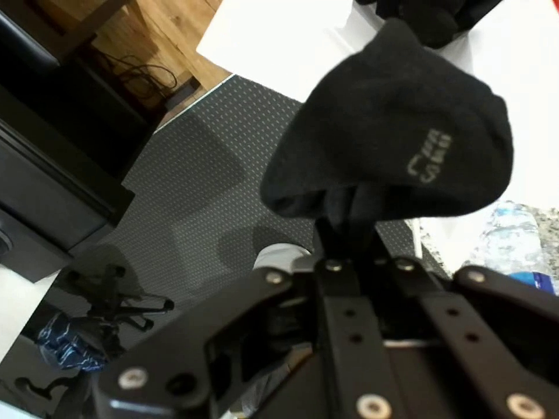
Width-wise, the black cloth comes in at 6.0 centimetres.
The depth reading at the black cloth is 12.5 centimetres.
